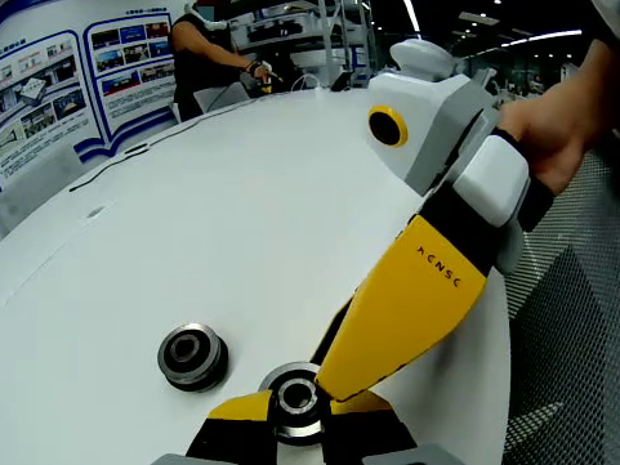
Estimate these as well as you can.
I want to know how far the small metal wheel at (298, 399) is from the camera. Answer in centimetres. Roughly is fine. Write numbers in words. eleven centimetres
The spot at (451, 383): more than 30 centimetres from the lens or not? no
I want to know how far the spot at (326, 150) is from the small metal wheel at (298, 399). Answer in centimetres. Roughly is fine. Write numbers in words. forty-one centimetres
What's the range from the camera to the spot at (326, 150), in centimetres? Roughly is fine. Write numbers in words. forty-six centimetres
